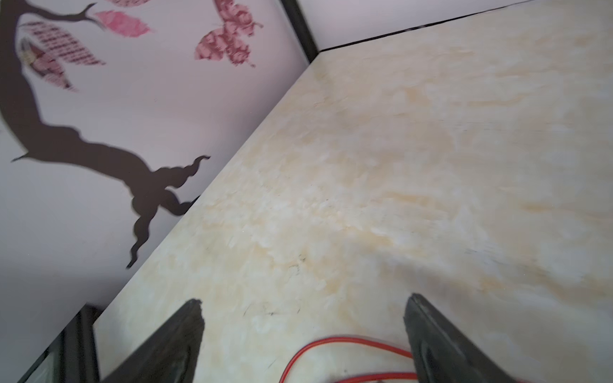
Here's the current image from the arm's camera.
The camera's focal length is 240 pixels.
Operator: When you look at this photo, can you tell me which of the two, the spot at pixel x=419, y=162 or the spot at pixel x=194, y=121, is positioned farther away from the camera that took it?
(A) the spot at pixel x=194, y=121
(B) the spot at pixel x=419, y=162
Robot: A
Operator: how much further is the spot at pixel x=150, y=171 than the spot at pixel x=574, y=355 from the cam
(A) 244.4 cm
(B) 123.6 cm
(C) 62.5 cm
(D) 31.6 cm
Robot: D
Operator: How far away does the spot at pixel x=123, y=150 sit from the point where this was shot?
(A) 42.6 cm
(B) 28.4 cm
Robot: A
